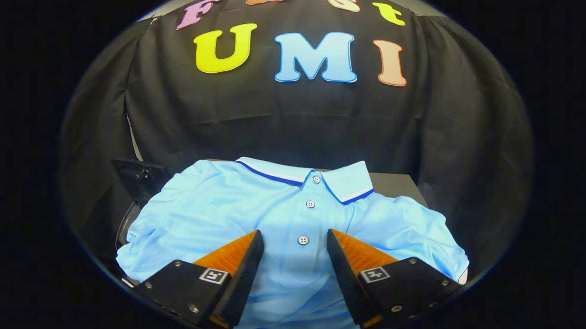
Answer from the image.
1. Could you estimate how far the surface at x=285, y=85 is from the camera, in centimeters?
I'd say 63.0 cm.
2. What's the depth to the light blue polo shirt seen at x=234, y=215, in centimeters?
I'd say 14.9 cm.
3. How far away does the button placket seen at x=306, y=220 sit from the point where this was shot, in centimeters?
About 13.9 cm.
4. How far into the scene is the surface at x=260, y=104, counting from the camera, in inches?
Roughly 26.8 in from the viewpoint.
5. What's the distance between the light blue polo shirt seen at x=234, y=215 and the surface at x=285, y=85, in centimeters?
approx 65.8 cm
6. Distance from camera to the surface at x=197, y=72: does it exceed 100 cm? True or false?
False.
